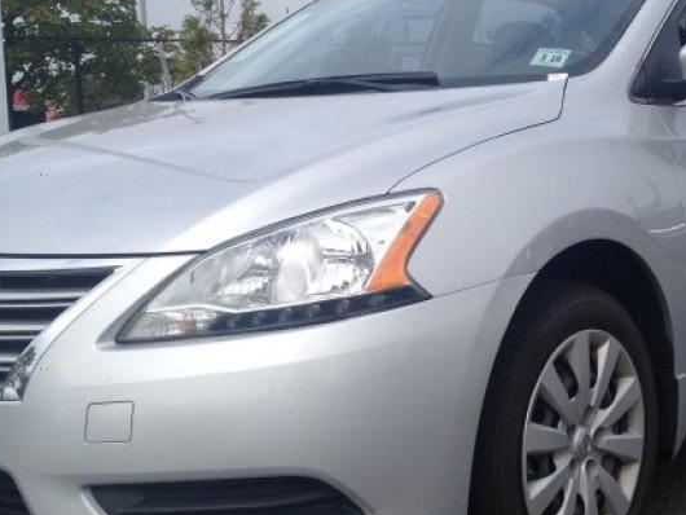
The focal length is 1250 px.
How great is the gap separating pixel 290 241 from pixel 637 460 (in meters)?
1.06

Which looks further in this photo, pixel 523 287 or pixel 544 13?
pixel 544 13

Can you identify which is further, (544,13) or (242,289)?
(544,13)

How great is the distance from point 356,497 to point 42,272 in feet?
2.44

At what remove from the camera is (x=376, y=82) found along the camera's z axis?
334 centimetres

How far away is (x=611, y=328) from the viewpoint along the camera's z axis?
9.27 ft

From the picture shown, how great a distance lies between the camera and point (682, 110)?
10.5ft

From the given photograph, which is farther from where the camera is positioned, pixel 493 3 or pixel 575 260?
pixel 493 3

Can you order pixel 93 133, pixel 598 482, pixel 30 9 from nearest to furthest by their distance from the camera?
1. pixel 598 482
2. pixel 93 133
3. pixel 30 9

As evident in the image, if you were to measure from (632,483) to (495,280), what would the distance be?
0.72 meters

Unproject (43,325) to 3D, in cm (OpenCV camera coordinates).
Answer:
(-57, 13, 244)

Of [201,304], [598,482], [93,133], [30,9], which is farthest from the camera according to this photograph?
[30,9]

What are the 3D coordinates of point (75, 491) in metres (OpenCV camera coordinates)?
(-0.49, 0.43, 2.37)

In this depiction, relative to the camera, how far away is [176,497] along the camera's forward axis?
2.38 metres

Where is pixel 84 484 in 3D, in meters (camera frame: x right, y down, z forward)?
(-0.47, 0.42, 2.36)

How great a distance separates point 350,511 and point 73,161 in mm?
1096

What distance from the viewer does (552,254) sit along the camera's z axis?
8.74 ft

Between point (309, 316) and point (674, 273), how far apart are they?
3.63ft

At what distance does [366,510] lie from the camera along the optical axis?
2.39 m

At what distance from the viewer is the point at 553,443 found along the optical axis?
2668 mm

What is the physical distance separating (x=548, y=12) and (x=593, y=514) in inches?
56.6

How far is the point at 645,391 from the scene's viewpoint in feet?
9.64

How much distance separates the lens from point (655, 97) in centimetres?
315
